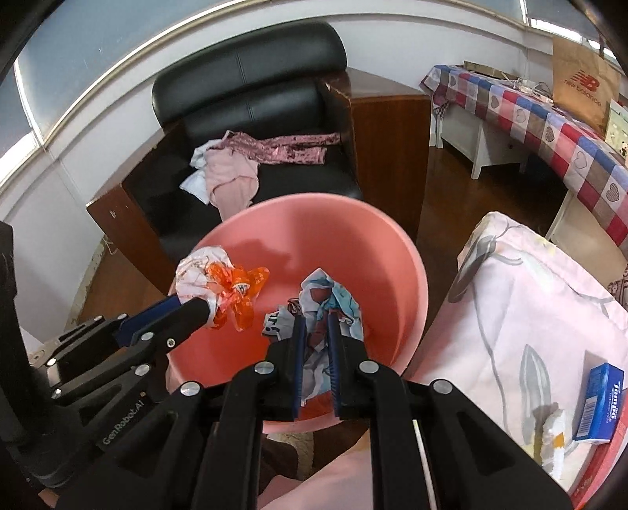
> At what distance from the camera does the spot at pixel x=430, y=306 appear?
~67.8 centimetres
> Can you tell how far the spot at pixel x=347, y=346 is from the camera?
~9.4 centimetres
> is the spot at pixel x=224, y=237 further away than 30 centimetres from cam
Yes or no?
no
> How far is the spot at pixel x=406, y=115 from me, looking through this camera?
~40.6 centimetres
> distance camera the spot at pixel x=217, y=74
~65.9 centimetres
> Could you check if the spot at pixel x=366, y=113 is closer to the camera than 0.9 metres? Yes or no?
yes
